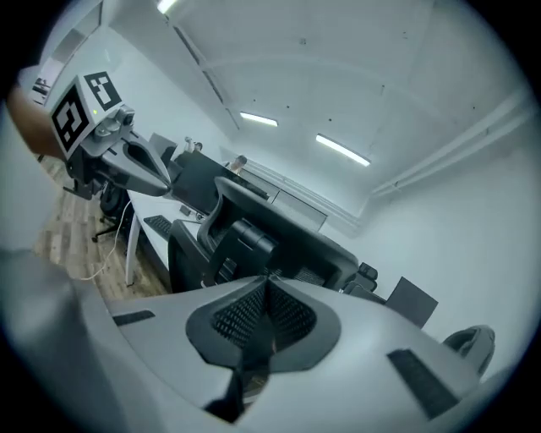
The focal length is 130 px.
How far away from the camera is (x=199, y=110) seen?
277.7cm

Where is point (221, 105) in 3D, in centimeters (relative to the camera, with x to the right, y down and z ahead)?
(-162.1, -356.2, 317.7)

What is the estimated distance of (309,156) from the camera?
12.421 feet

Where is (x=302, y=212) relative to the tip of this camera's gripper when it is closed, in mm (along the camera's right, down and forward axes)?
(1000, -162, 3950)

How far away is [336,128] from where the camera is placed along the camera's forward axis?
7.712 ft

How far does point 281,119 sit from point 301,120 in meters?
0.641

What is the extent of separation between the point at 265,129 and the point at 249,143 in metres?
0.763

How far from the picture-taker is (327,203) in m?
3.393

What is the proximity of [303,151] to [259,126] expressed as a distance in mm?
1787

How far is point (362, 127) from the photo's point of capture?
189.9cm

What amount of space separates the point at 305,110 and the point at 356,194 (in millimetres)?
2565

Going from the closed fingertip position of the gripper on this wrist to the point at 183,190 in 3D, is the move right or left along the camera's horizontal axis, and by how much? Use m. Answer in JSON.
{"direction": "left", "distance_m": 0.631}

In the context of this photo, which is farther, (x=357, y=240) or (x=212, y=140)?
(x=212, y=140)

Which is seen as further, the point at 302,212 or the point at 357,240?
the point at 302,212

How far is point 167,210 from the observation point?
2.568ft

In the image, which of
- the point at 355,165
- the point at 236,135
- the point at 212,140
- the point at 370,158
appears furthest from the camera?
the point at 236,135

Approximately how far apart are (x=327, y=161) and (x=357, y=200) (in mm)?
1480

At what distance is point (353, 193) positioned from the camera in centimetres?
324.3

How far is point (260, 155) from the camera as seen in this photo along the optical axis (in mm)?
4136

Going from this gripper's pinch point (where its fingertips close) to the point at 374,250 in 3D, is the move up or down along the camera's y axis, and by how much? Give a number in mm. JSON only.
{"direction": "down", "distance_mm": 671}

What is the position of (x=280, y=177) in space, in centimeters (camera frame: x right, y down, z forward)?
(26.2, -117.3, 374.3)

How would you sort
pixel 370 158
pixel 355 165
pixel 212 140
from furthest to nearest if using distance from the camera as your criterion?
pixel 212 140 → pixel 355 165 → pixel 370 158

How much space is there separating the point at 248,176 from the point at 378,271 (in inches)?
181.83

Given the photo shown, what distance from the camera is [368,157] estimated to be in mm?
2462

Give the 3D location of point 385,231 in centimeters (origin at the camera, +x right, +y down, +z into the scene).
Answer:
(238.2, 32.0, 215.0)

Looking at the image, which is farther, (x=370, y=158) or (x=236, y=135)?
(x=236, y=135)

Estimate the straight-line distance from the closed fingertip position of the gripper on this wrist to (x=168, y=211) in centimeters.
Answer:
101.0
